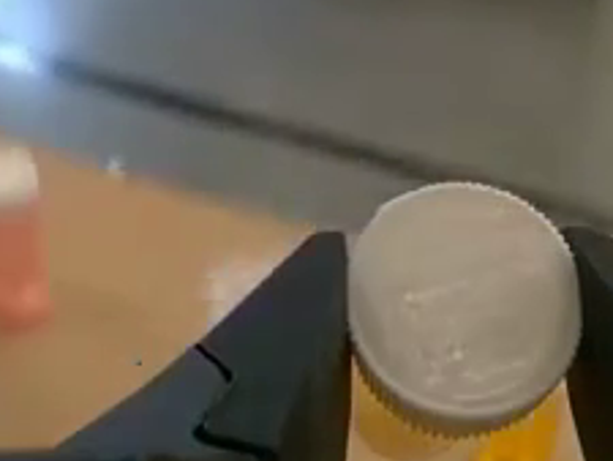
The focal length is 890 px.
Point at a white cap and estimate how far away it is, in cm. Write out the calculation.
Location: (464, 317)
Edges: (464, 184), (464, 435)
Size in the image = 435 - 184 = 251 px
Physical size ≈ 2.6 cm
Distance from the camera = focal length · physical size / size in the image = 890 · 2.6 / 251 = 9.2 cm
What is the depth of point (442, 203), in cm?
9.8
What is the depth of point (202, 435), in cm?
6.0
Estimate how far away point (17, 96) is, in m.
2.15
